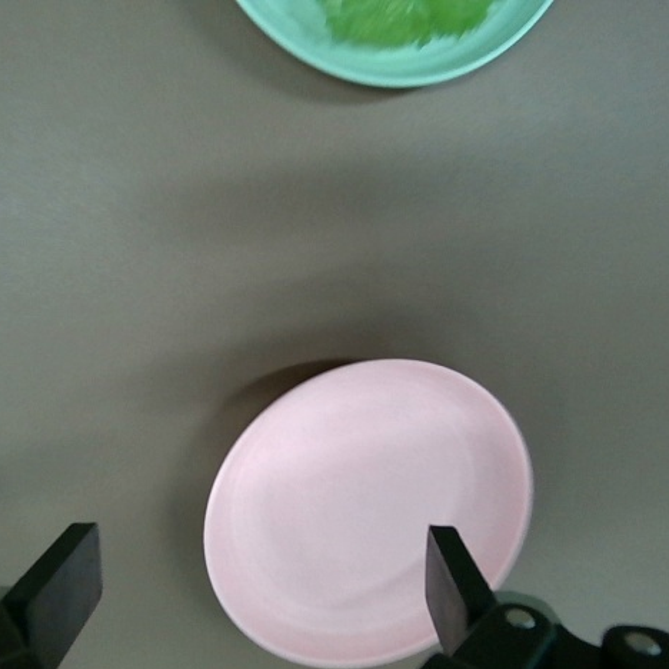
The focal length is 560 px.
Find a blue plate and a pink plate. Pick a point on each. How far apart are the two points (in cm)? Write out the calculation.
Blue plate: pixel (295, 22), depth ≈ 27.1 cm
Pink plate: pixel (376, 451), depth ≈ 34.0 cm
Gap across the image ≈ 22.9 cm
Depth gap = 34.0 − 27.1 = 6.9 cm
Total distance = √(gap across the image² + depth gap²) = √(22.9² + 6.9²) = 23.9 cm
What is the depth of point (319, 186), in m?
0.301
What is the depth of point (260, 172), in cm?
29.4
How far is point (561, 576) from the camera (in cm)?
39.7
